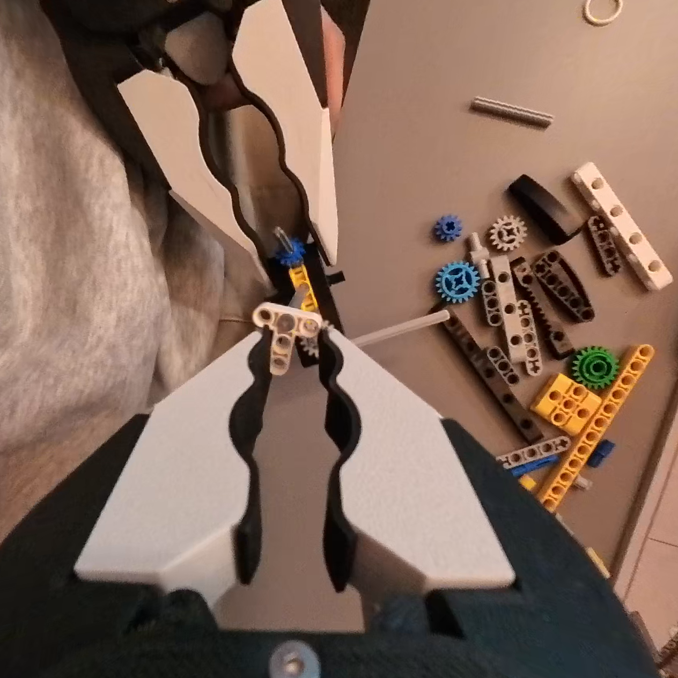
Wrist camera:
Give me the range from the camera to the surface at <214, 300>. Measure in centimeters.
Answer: 23.9 centimeters.
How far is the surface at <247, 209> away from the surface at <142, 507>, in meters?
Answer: 0.209 meters.
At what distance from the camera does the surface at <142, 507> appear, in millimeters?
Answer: 69 millimeters.
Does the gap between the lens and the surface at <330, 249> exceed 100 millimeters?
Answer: Yes.
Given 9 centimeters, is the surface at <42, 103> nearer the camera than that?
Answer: No.
